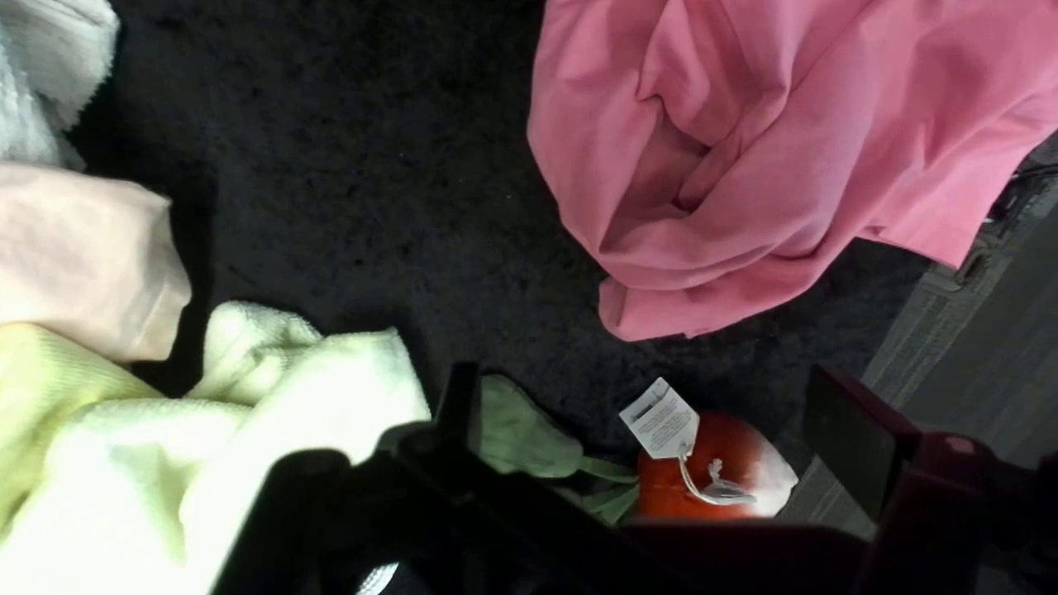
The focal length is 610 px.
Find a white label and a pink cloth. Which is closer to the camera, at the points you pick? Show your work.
White label: at (659, 418), depth ≈ 32.8 cm
Pink cloth: at (762, 129), depth ≈ 24.5 cm
Compare the depths: 24.5 < 32.8
Closer to the camera: pink cloth
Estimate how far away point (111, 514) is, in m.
0.258
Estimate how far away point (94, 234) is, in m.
0.245
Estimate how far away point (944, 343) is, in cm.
142.7
